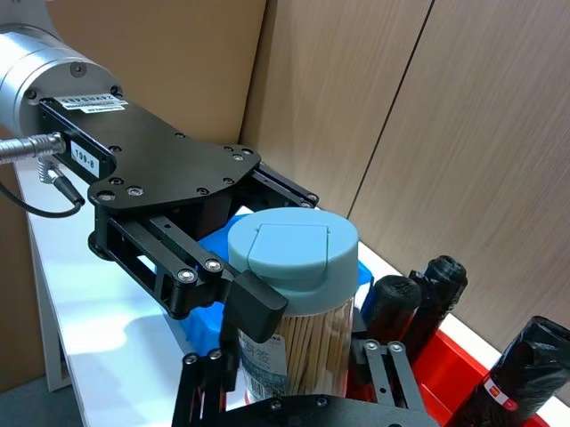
distance the point at column 147, row 277 to the point at column 555, row 66 (millimeters): 509
distance the point at column 41, row 22 to the point at column 116, row 284 (millimeters): 310
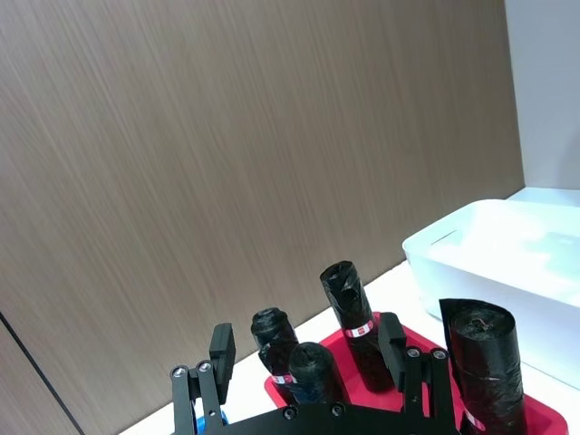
distance the point at column 96, row 196 to the point at column 159, row 239 (millimeters): 98
distance the point at column 258, row 224 to the point at column 296, row 188 (millimeters): 86
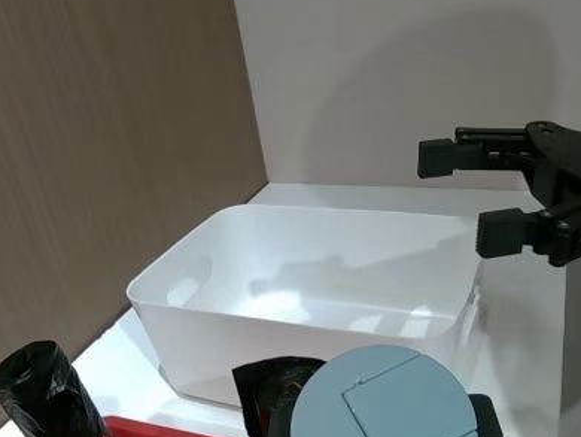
distance the point at column 395, row 313 to the point at column 207, row 121 (millimeters): 401
distance the point at column 57, row 252 to the point at column 361, row 41 (millimeters): 499
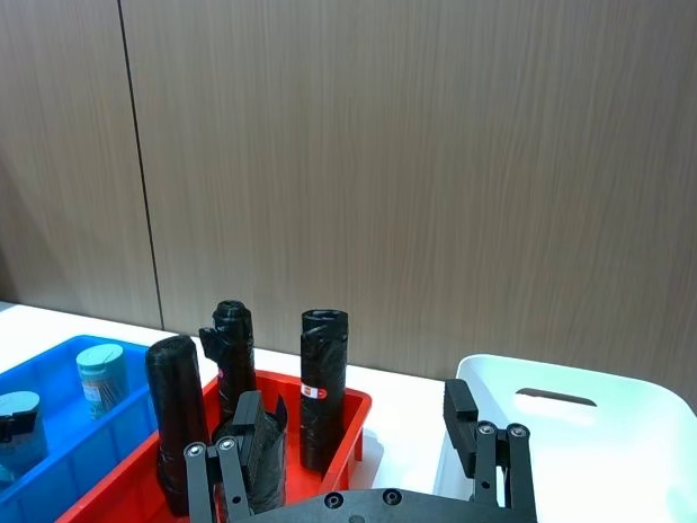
distance the point at column 625, row 86 to the point at column 330, row 76 (millimeters): 321
distance the point at column 474, row 387 to the point at column 83, row 478 (millimeters): 380
